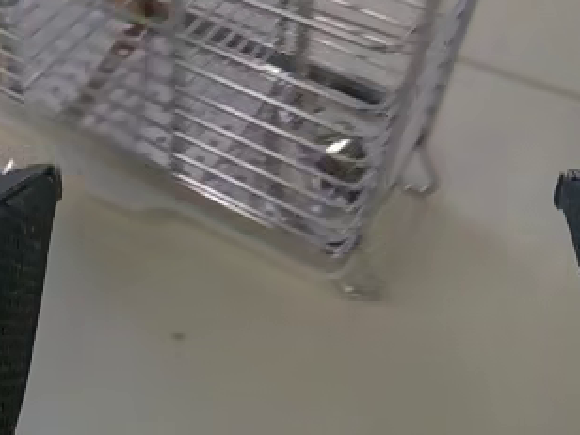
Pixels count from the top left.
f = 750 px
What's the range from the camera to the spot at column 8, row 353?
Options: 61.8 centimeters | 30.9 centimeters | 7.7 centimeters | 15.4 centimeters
7.7 centimeters
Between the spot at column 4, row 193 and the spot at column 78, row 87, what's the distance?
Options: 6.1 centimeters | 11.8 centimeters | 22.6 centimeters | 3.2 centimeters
22.6 centimeters
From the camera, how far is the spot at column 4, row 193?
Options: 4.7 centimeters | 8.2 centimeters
8.2 centimeters
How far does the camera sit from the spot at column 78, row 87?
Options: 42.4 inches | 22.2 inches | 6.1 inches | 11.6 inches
11.6 inches
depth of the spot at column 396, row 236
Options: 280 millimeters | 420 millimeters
280 millimeters
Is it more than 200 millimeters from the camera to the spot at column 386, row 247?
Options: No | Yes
Yes
